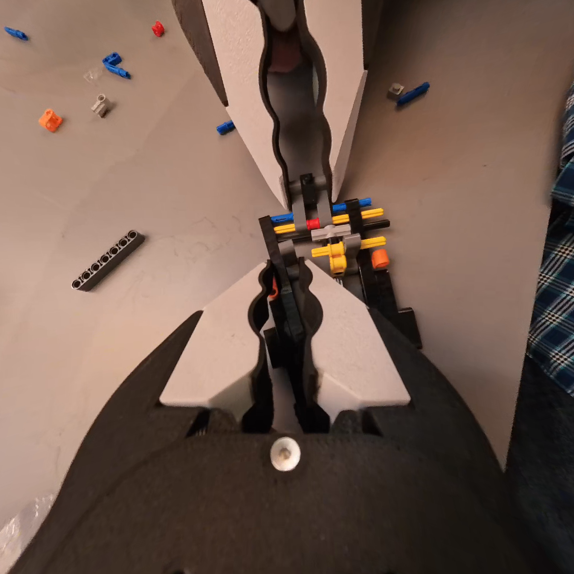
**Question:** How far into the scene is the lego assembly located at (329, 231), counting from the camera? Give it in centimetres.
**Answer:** 14.9 cm

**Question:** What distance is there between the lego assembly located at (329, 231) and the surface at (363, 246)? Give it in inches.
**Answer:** 0.9 in

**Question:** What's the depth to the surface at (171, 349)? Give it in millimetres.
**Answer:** 78 mm

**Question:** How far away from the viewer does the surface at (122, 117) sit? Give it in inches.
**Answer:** 7.9 in

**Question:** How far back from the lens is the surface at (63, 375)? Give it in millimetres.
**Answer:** 156 mm

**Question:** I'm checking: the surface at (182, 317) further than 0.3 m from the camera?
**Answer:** no

